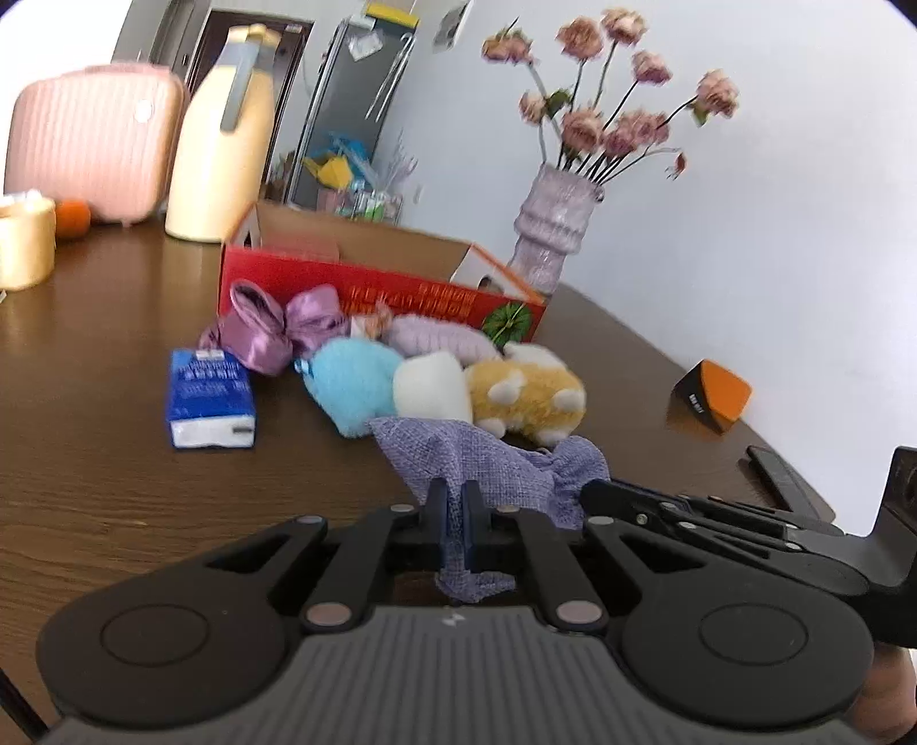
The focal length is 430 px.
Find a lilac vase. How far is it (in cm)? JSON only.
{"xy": [552, 220], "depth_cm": 72.1}
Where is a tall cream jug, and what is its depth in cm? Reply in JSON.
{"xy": [227, 128], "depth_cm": 41.3}
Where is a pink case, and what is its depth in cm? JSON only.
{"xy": [122, 161], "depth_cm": 40.1}
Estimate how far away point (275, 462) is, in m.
0.23
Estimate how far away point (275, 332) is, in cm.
27.2
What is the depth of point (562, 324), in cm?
65.9
